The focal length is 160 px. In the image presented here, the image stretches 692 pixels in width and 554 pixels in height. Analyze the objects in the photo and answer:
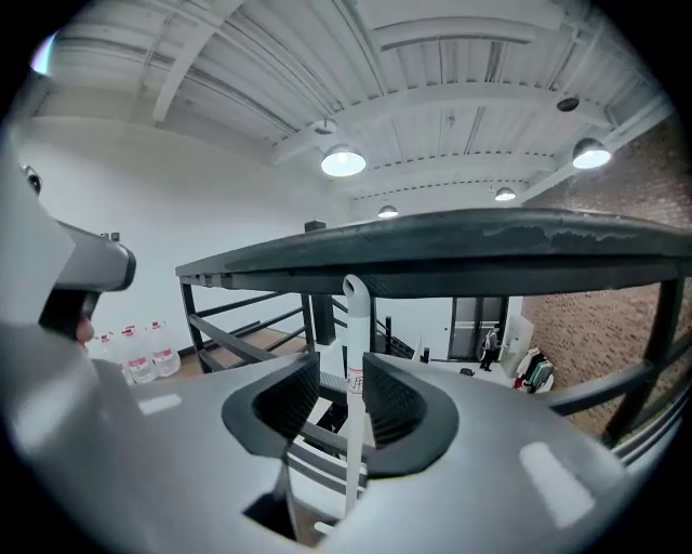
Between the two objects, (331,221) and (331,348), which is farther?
(331,221)

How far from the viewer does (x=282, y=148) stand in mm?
2220

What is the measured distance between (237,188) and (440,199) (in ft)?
17.08

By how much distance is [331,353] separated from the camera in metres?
1.52

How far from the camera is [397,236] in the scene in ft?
0.44

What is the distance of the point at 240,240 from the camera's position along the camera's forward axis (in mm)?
2034

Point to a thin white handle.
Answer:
(354, 326)

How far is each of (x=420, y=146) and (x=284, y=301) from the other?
3917 mm

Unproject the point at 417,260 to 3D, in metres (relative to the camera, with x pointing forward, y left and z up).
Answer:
(0.131, -0.062, 0.012)

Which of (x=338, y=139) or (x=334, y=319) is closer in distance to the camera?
(x=334, y=319)

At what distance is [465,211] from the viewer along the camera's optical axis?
0.370 ft

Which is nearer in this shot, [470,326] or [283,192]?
[283,192]

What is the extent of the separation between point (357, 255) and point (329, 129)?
6.956ft

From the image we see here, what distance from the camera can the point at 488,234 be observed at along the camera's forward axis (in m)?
0.10

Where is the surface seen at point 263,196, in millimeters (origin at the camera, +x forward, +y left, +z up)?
(2310, 1291, 1234)

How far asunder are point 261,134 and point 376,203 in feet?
13.23

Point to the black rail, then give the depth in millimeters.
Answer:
(487,243), 102 millimeters

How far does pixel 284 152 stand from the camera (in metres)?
2.21

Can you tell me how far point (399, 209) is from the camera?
492.6cm
